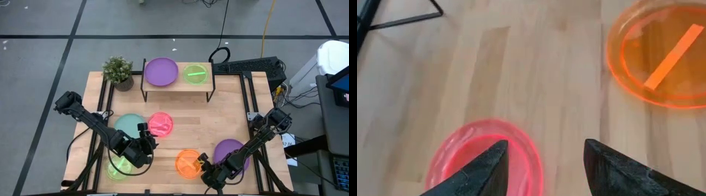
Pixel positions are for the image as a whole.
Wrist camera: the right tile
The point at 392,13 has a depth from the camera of 20.1 inches.
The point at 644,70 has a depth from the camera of 11.1 inches.
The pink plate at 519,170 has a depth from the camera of 10.9 inches.
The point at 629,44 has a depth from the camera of 12.0 inches.
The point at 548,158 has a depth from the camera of 10.8 inches.
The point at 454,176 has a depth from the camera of 2.7 inches.
